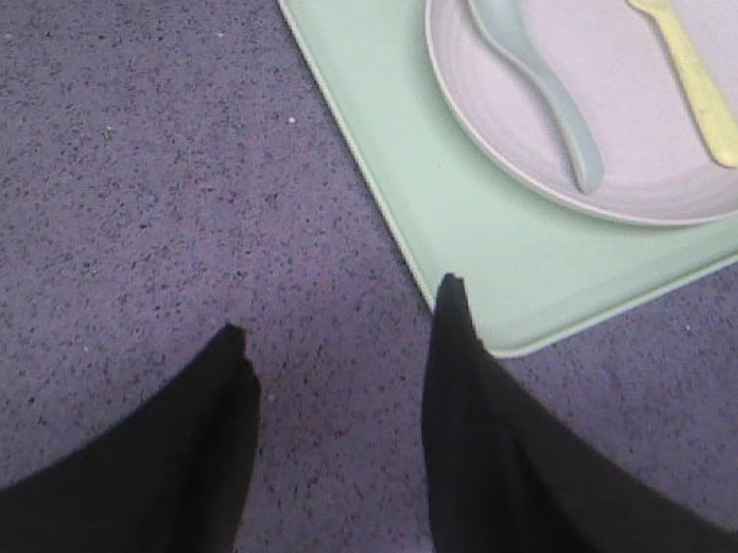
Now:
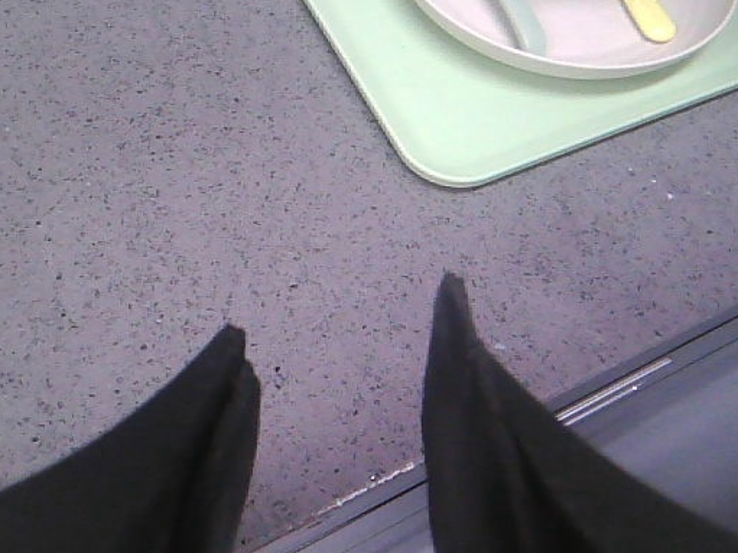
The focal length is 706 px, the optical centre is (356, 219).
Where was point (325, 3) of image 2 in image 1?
[352, 106]
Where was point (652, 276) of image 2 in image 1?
[705, 467]
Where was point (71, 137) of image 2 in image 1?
[68, 289]
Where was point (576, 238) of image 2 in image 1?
[625, 417]
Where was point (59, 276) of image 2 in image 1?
hidden
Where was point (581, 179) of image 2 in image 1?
[632, 341]
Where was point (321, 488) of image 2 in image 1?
out of view
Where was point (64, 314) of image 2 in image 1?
hidden
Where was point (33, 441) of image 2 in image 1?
out of view
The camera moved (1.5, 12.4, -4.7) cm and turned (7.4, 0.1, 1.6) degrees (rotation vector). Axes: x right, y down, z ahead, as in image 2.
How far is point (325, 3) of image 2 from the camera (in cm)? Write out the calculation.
Match in image 1: (352, 106)
Lens distortion: small
Without the rotation = (352, 106) rotated by (-7.4, -0.1, -1.6) degrees = (349, 198)
Shift in y = 198 - 3 = 195 px
Pixels from centre = 198 - 219 = -21 px
Depth = (focal length * move down - pixels from centre * move ahead) / shift = (706 * 12.4 - (-21) * (-4.7)) / 195 = (8754.4 - 98.7) / 195 = 8655.7 / 195 = 44.4 cm
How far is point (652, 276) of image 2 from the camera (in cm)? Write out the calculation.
Match in image 1: (705, 467)
Lens distortion: small
Without the rotation = (705, 467) rotated by (-7.4, -0.1, -1.6) degrees = (731, 564)
Shift in y = 564 - 276 = 288 px
Pixels from centre = 564 - 219 = 345 px
Depth = (focal length * move down - pixels from centre * move ahead) / shift = (706 * 12.4 - 345 * (-4.7)) / 288 = (8754.4 - (-1621.5)) / 288 = 10375.9 / 288 = 36.0 cm
